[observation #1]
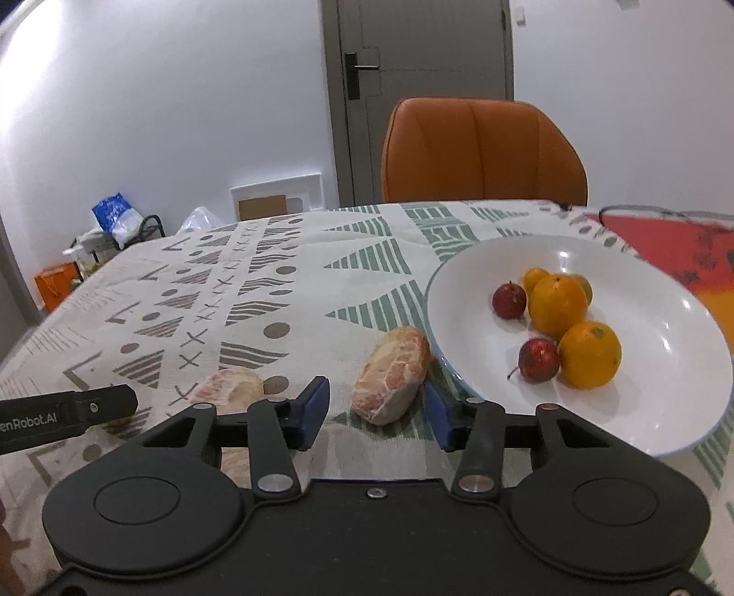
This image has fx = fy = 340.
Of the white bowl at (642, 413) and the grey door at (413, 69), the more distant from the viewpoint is the grey door.
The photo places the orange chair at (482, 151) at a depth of 676 millimetres.
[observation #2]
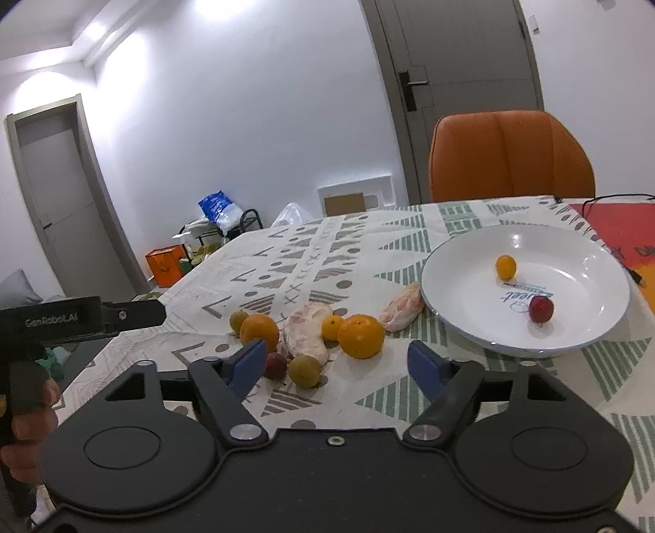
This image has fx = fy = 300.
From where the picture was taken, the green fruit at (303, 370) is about 238 millimetres away.
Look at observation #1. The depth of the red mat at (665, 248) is 333 millimetres.
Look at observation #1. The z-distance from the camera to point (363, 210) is 441 millimetres.
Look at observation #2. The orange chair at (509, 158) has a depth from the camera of 685 millimetres.
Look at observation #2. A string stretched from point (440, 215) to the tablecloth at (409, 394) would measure 348 millimetres.
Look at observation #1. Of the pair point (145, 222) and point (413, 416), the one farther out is point (145, 222).
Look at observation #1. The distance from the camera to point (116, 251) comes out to 1497 millimetres.
